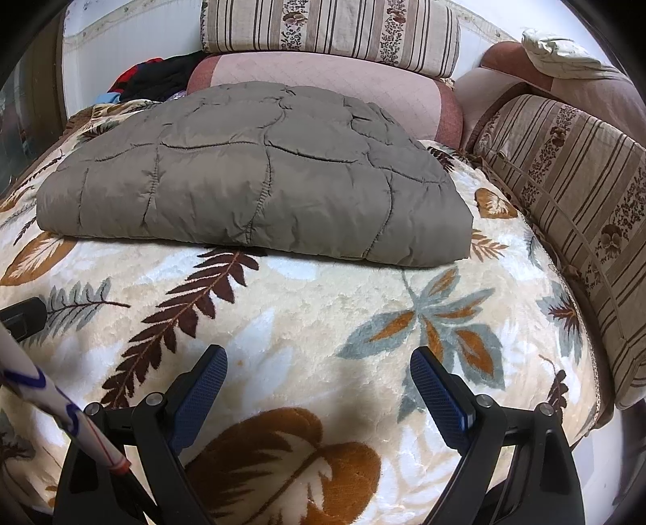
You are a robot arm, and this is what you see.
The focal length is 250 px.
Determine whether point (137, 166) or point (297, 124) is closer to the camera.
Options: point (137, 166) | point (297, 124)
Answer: point (137, 166)
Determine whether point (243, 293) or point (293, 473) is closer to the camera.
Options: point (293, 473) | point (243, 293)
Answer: point (293, 473)
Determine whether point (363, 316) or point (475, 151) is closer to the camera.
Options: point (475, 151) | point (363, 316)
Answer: point (363, 316)
